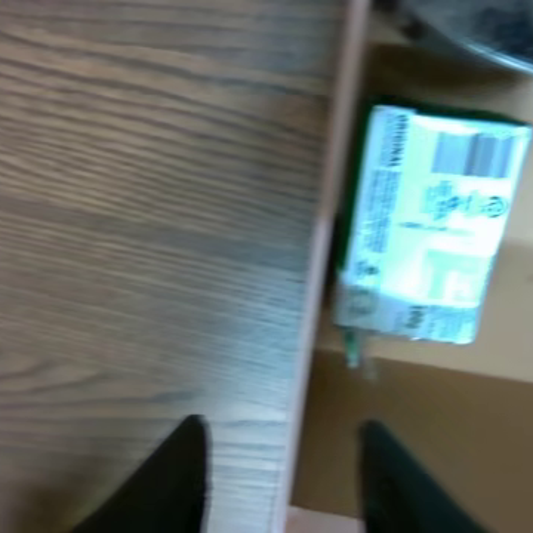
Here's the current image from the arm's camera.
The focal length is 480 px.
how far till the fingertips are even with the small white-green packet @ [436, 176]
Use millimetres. ~84 millimetres.
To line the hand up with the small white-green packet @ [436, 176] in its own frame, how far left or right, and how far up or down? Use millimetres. 49 millimetres right; 30 millimetres up.
